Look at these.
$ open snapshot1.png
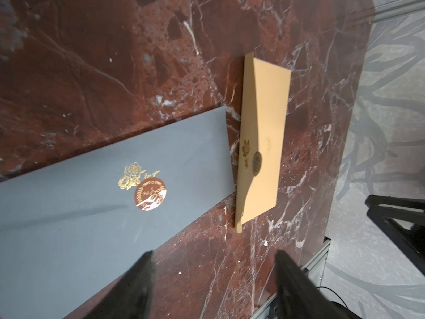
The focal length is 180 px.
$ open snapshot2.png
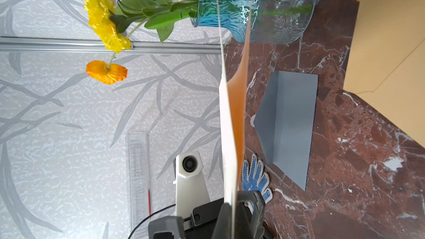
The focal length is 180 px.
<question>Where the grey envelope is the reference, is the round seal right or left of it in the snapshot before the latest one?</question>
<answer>Right.</answer>
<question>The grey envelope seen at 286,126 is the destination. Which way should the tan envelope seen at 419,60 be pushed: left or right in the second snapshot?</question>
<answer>Left.</answer>
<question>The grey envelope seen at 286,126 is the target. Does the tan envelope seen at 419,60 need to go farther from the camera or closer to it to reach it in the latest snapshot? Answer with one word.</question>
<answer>Farther.</answer>
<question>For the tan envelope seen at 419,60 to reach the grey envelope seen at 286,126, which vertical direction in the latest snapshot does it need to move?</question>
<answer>Down.</answer>
